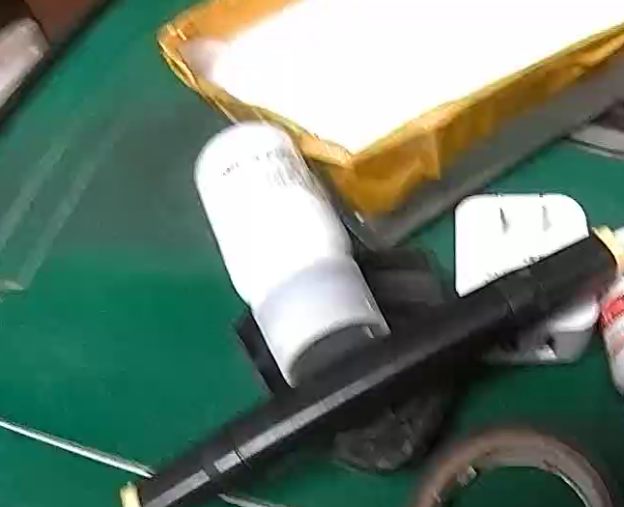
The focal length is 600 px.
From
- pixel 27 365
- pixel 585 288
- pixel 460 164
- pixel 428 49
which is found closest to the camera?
pixel 585 288

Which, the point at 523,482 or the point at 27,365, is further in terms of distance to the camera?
the point at 27,365

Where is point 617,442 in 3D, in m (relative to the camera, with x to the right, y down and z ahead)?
(0.084, 0.049, 0.141)

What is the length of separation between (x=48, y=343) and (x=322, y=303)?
148mm

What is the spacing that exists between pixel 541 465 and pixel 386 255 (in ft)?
0.239

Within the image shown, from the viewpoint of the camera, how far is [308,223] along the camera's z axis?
15.1cm

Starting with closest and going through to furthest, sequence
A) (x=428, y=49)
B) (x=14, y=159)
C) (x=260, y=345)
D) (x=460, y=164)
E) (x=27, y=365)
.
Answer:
(x=260, y=345)
(x=460, y=164)
(x=27, y=365)
(x=428, y=49)
(x=14, y=159)

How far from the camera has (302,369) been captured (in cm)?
13.9

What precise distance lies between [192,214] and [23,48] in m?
1.833

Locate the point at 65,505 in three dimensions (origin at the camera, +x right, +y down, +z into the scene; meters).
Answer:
(-0.090, 0.080, 0.183)

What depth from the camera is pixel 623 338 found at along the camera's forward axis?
13.4 centimetres

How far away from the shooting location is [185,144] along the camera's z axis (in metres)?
0.279

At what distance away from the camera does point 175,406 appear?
7.54 inches

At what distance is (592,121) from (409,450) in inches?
6.19

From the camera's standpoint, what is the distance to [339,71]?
0.856 ft

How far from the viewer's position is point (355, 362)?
13.7 centimetres

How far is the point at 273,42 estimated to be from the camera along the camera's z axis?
29.9 cm

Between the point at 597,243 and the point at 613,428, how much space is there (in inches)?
2.12

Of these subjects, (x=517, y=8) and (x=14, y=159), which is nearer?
(x=517, y=8)

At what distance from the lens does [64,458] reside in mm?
194

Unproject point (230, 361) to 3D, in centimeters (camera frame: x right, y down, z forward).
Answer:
(-2.8, 3.5, 19.5)

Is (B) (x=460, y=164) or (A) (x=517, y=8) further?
(A) (x=517, y=8)

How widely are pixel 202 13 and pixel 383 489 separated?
0.829ft
